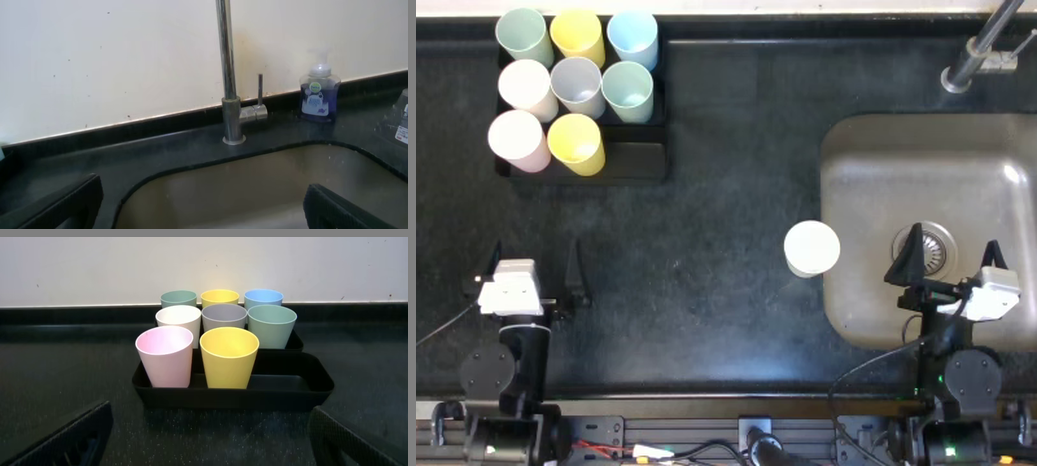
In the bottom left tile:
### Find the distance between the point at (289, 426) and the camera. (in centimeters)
25.5 centimeters

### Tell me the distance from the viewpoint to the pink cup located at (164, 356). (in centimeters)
24.2 centimeters

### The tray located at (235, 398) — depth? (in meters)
0.262 meters

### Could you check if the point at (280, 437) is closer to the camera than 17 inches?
Yes

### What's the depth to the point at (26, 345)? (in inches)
18.0 inches

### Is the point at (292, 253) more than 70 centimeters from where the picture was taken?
No

